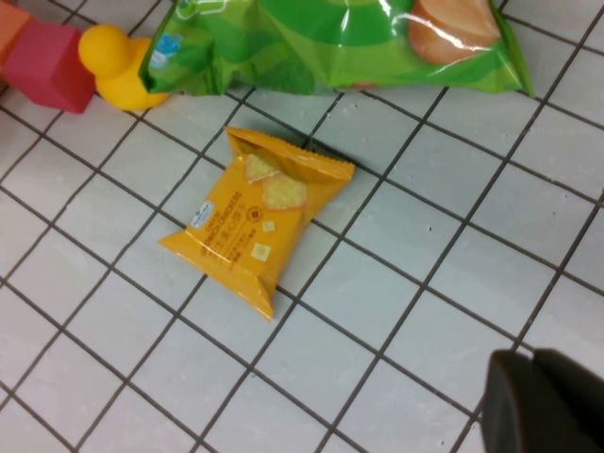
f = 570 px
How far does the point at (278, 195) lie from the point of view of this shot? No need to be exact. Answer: About 272 millimeters
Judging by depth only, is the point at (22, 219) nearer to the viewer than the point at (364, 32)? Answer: No
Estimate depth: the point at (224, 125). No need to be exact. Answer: About 323 millimeters
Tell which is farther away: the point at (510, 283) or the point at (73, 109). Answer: The point at (73, 109)
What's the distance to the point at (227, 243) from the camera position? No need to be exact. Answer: About 268 millimeters
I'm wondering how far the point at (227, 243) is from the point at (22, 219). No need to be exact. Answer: About 133 millimeters
